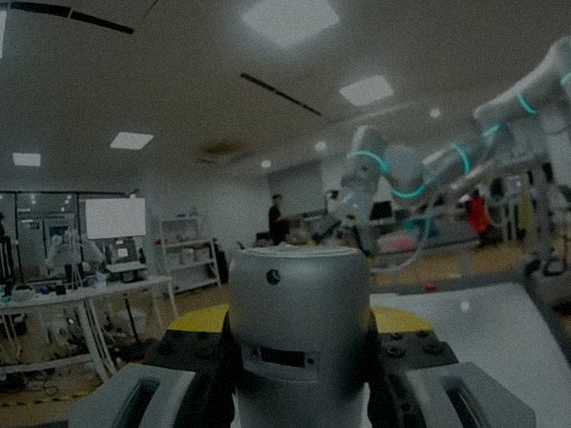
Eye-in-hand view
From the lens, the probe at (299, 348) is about 0.07 m away.
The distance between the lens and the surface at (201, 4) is 1.36 m.
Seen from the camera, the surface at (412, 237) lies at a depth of 1.66 m.
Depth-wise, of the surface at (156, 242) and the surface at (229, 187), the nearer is the surface at (156, 242).
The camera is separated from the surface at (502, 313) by 0.37 m.
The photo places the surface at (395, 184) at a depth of 0.63 m.
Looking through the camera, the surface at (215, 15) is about 1.51 m away.
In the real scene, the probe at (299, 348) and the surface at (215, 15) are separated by 2.20 m, point to point.
